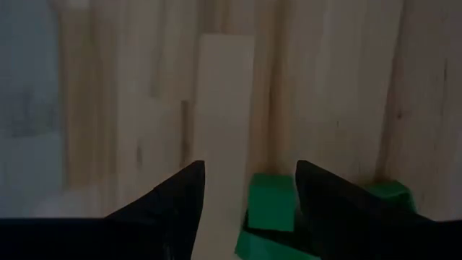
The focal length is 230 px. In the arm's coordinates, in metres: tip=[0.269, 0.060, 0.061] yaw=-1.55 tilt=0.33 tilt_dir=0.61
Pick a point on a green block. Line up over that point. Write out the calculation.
Green block: pixel (271, 192)
Spot straight below the gripper: (263, 151)
Error right in the image ≈ 0.008 m
Error up in the image ≈ -0.022 m
Image right, in the arm's axes = (cos(yaw), sin(yaw)) = (cos(-1.55), sin(-1.55)) = (0.021, -1.000)
Image up, in the arm's axes = (-sin(yaw), cos(yaw)) = (1.000, 0.021)
Move = error right · image right + error up · image up = 0.008 · (0.021, -1.000) + (-0.022) · (1.000, 0.021) = (-0.022, -0.008) m
New position = tip + move = (0.269, 0.060) + (-0.022, -0.008) = (0.247, 0.052) m
Length of the move = √((-0.022)² + (-0.008)²) = 0.023 m
Already lined up (within 0.02 m)? 0.023 ≥ 0.02, so no
